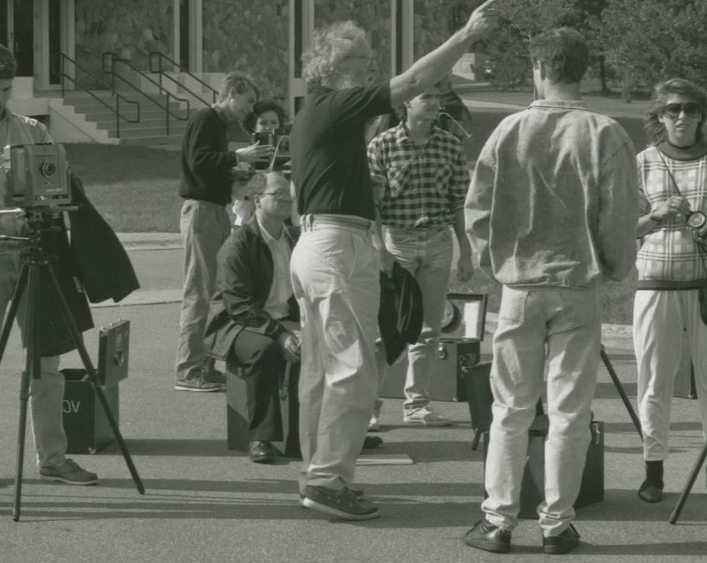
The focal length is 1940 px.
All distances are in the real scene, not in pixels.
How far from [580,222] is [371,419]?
1.87 meters

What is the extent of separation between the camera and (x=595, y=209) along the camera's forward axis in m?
7.68

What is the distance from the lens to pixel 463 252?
12.7 metres

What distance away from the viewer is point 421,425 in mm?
10804

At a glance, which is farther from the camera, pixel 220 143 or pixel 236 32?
pixel 236 32

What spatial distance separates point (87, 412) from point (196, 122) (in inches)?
98.7

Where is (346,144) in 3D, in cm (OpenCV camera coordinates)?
(-3, -58, 816)

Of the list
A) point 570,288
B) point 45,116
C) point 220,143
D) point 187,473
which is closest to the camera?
point 570,288

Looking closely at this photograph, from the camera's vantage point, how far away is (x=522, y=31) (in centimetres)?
6888

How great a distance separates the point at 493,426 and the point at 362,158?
1.31 meters

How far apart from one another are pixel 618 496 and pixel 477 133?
36.3m

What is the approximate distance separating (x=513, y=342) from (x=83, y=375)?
280 centimetres

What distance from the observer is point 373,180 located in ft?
32.9

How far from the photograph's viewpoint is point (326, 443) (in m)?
8.27

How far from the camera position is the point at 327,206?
8.18 meters

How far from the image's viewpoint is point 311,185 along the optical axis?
821 centimetres

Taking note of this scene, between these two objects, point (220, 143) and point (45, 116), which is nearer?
point (220, 143)

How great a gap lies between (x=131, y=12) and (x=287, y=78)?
572cm

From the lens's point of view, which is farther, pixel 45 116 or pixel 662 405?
pixel 45 116

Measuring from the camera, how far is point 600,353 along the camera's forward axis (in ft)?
27.1

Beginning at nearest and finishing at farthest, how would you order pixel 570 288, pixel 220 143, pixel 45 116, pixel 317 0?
pixel 570 288 → pixel 220 143 → pixel 45 116 → pixel 317 0

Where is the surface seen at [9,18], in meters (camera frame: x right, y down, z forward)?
(-7.18, -5.50, 40.10)

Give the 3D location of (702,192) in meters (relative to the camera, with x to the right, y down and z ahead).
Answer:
(1.57, -0.40, 8.82)
